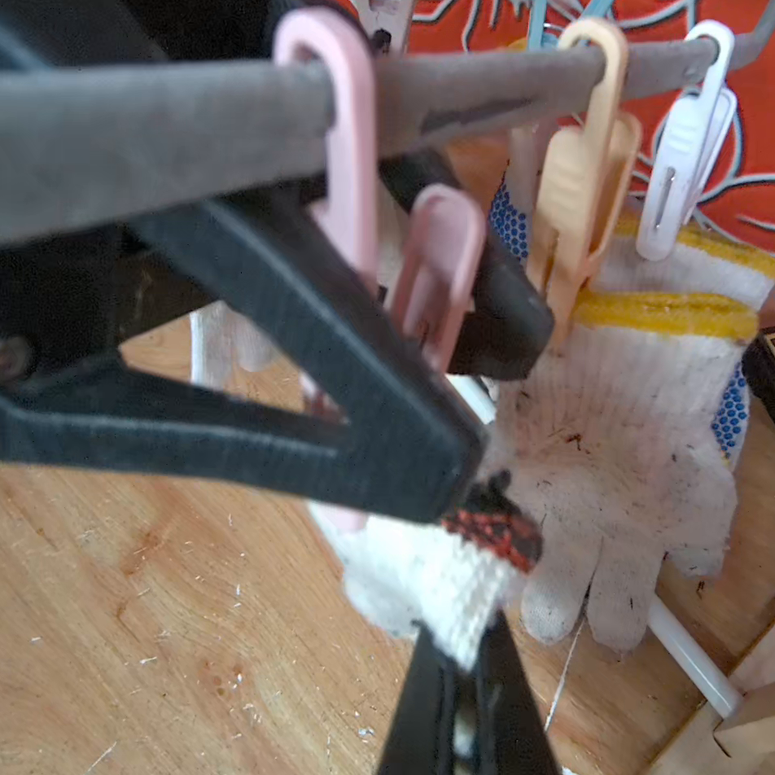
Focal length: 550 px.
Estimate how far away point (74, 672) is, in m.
0.296
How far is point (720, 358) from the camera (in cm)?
17.9
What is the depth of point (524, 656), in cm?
29.7
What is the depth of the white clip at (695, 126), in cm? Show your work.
Real size ≈ 7.2 cm
Edge pixels: (654, 261), (727, 26)
Apparent size = √((727 - 654)² + (261 - 26)²) = 246 px
Depth = focal length × real size / apparent size = 550 × 7.2 / 246 = 16.1 cm
